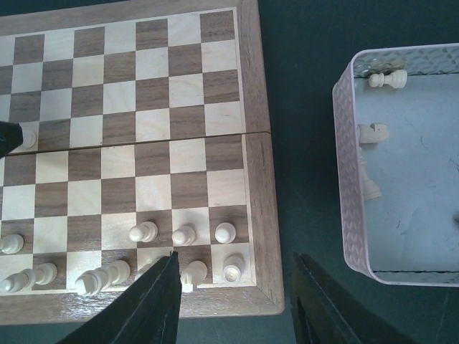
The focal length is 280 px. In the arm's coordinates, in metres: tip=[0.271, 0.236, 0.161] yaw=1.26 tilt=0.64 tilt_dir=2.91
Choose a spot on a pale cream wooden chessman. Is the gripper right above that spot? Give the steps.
Pale cream wooden chessman: pixel (44, 274)
Where the gripper would land: (244, 244)
Gap right in the picture ≈ -0.159 m
Gap up in the picture ≈ -0.023 m
Picture right, in the arm's axes = (cos(yaw), sin(yaw)) = (cos(1.26), sin(1.26)) = (0.306, 0.952)
Picture up, in the arm's axes = (-sin(yaw), cos(yaw)) = (-0.952, 0.306)
Move = gap right × picture right + gap up × picture up = -0.159 × (0.306, 0.952) + (-0.023) × (-0.952, 0.306) = (-0.027, -0.158) m
Goal = tip + move = (0.271, 0.236) + (-0.027, -0.158) = (0.244, 0.078) m
Distance to move = √((-0.027)² + (-0.158)²) = 0.160 m
Lined up (within 0.02 m)? 0.160 ≥ 0.02, so no
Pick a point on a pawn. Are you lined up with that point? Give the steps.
Pawn: pixel (145, 232)
Where the gripper would land: (244, 244)
Gap right in the picture ≈ -0.073 m
Gap up in the picture ≈ 0.010 m
Picture right, in the arm's axes = (cos(yaw), sin(yaw)) = (cos(1.26), sin(1.26)) = (0.306, 0.952)
Picture up, in the arm's axes = (-sin(yaw), cos(yaw)) = (-0.952, 0.306)
Move = gap right × picture right + gap up × picture up = -0.073 × (0.306, 0.952) + 0.010 × (-0.952, 0.306) = (-0.032, -0.066) m
Goal = tip + move = (0.271, 0.236) + (-0.032, -0.066) = (0.239, 0.170) m
Distance to move = √((-0.032)² + (-0.066)²) = 0.073 m
Lined up (within 0.02 m)? 0.073 ≥ 0.02, so no
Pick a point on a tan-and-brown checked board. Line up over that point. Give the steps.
Tan-and-brown checked board: pixel (144, 107)
Where the gripper would land: (244, 244)
Gap right in the picture ≈ -0.085 m
Gap up in the picture ≈ 0.118 m
Picture right, in the arm's axes = (cos(yaw), sin(yaw)) = (cos(1.26), sin(1.26)) = (0.306, 0.952)
Picture up, in the arm's axes = (-sin(yaw), cos(yaw)) = (-0.952, 0.306)
Move = gap right × picture right + gap up × picture up = -0.085 × (0.306, 0.952) + 0.118 × (-0.952, 0.306) = (-0.138, -0.045) m
Goal = tip + move = (0.271, 0.236) + (-0.138, -0.045) = (0.133, 0.191) m
Distance to move = √((-0.138)² + (-0.045)²) = 0.145 m
Lined up before the move (within 0.02 m)? 0.145 ≥ 0.02, so no
